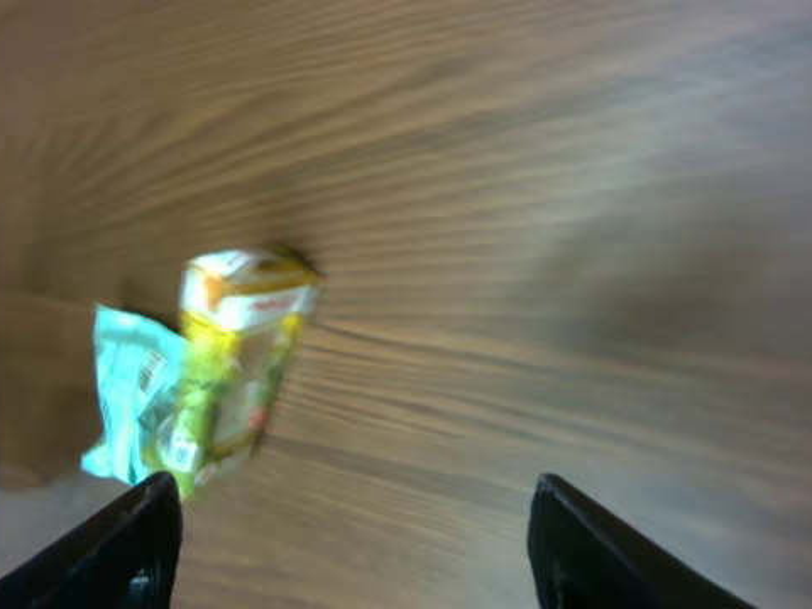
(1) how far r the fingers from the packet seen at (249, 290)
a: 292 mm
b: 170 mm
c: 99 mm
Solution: b
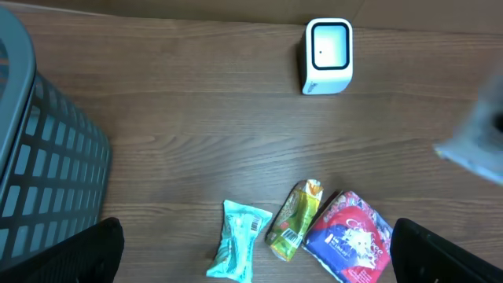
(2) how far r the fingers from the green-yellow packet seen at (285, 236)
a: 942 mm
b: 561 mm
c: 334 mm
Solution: c
